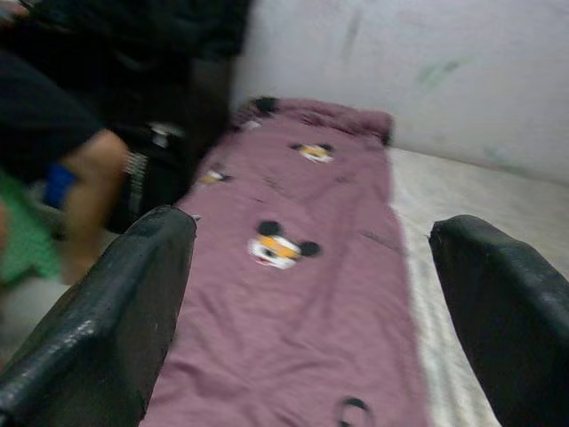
Prompt: distance from camera to the spot at (106,330)? [m] Roughly is fine. Answer in a sentence.
Response: The scene depth at the spot at (106,330) is 0.06 metres.

Prompt: More than 0.04 metres between the camera and the spot at (156,245)? (Y/N)
Response: Y

Prompt: Which object, the spot at (546,300) or the spot at (388,152), has more distance to the camera? Answer in a sentence.
Response: For the spot at (546,300) versus the spot at (388,152), the deeper object is the spot at (388,152).

Prompt: In three-dimensional space, how far apart are the spot at (546,300) and the spot at (106,330)? [m] Roughly is fine. Answer in a sentence.
Response: distance from the spot at (546,300) to the spot at (106,330) is roughly 0.07 metres

Prompt: Which of these two is further from the camera: the spot at (545,233), the spot at (325,237)? Answer in a sentence.
Response: Measured from the camera, the farther of the spot at (545,233) and the spot at (325,237) is the spot at (545,233).

Prompt: How far from the camera would you say the spot at (278,179) is? [m] Roughly is fine. Answer in a sentence.
Response: From the lens, the spot at (278,179) is about 0.94 metres away.

